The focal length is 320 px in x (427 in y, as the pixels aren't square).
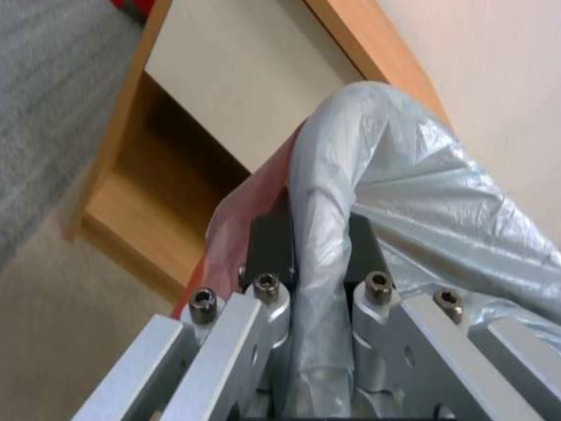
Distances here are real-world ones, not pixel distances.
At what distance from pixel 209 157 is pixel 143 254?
245 millimetres

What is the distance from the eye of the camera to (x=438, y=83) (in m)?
0.64

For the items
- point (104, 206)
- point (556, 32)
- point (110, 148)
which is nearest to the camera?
point (110, 148)

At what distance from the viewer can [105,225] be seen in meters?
0.45

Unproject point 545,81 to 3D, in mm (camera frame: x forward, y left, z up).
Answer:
(620, -519, 190)

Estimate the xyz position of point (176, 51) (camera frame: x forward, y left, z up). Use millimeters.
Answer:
(306, 102, 116)

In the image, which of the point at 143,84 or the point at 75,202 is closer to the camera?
the point at 143,84

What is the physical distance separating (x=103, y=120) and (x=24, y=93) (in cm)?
12.3

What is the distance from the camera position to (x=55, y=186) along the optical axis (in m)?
0.49

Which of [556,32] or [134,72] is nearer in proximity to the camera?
[134,72]

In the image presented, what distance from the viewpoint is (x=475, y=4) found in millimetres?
567

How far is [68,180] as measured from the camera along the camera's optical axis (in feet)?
1.66

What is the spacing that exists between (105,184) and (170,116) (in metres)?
0.20

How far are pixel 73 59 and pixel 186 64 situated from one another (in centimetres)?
44.8

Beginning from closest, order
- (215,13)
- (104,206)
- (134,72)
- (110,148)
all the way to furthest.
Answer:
(215,13), (134,72), (110,148), (104,206)

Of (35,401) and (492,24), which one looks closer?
(35,401)

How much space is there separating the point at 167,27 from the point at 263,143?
12.6 cm

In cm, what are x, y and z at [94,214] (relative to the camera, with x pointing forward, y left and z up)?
(44.3, 26.3, -0.4)

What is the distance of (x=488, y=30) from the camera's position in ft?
1.92

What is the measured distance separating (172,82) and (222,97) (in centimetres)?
5.3

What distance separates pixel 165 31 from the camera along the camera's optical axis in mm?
298

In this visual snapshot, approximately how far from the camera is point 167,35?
29.9 centimetres

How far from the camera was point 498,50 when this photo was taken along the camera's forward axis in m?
0.60
